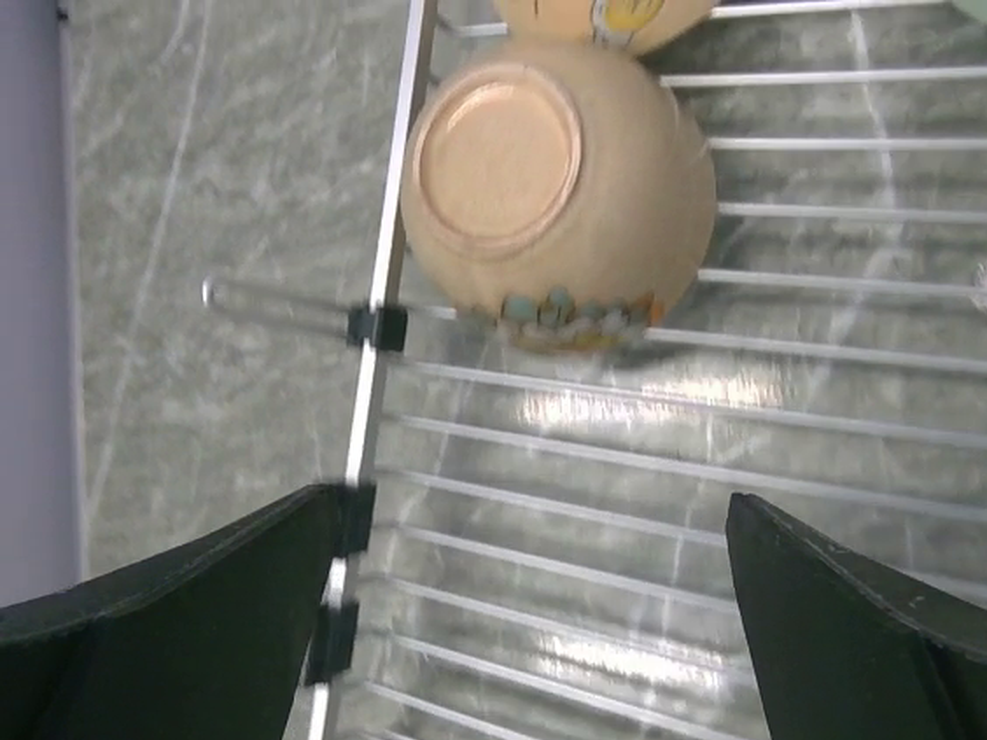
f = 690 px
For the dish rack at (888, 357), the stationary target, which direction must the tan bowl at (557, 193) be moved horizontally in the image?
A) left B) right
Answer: B)
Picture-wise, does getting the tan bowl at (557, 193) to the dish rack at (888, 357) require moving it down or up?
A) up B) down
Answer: B)
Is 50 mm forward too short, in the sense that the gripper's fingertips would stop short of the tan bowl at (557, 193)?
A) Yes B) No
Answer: A)
